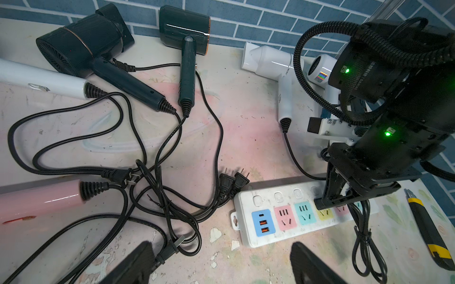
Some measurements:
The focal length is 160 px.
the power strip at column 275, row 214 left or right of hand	Right
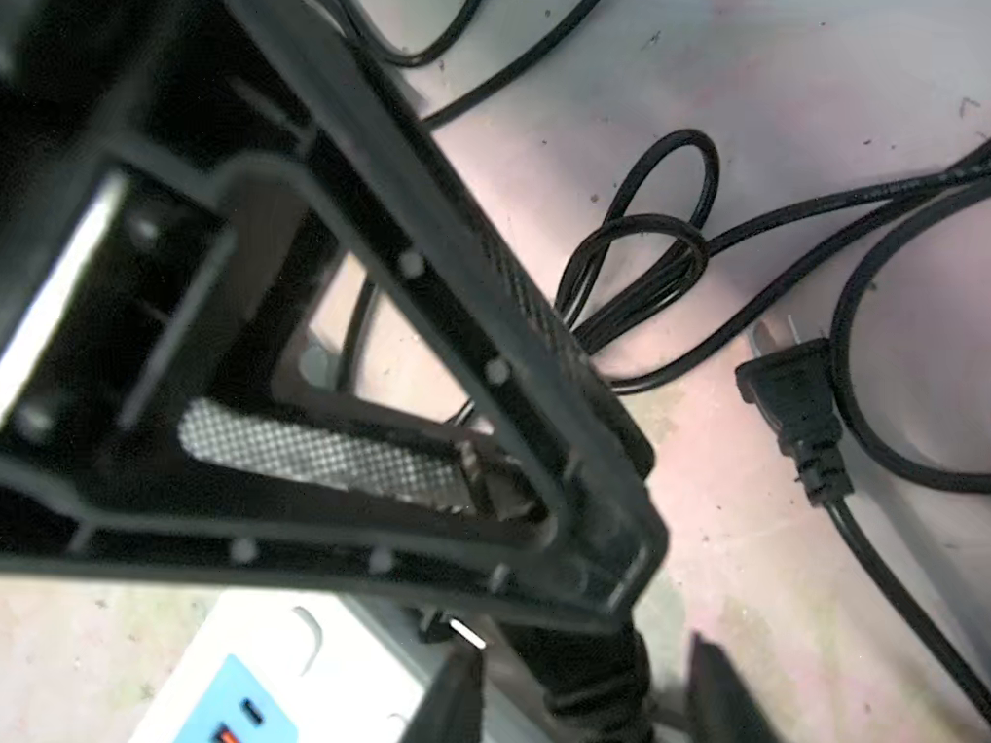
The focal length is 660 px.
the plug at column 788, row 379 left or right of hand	Right
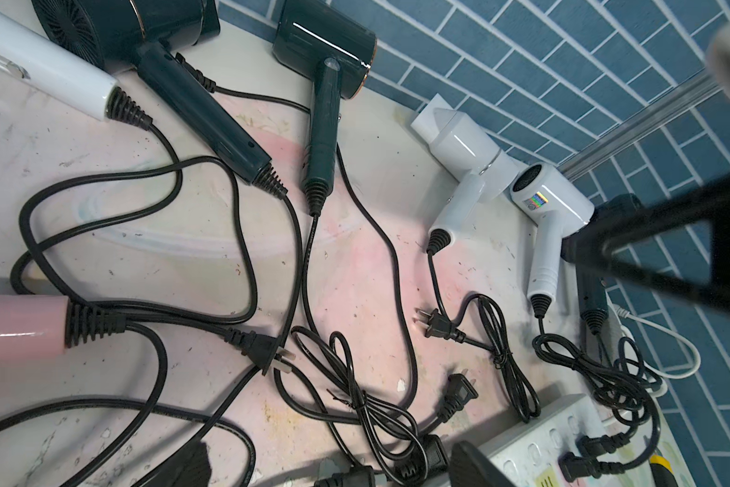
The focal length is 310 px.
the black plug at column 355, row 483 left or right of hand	Right
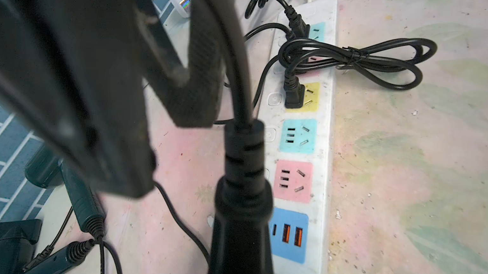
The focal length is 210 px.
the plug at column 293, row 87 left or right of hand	Right
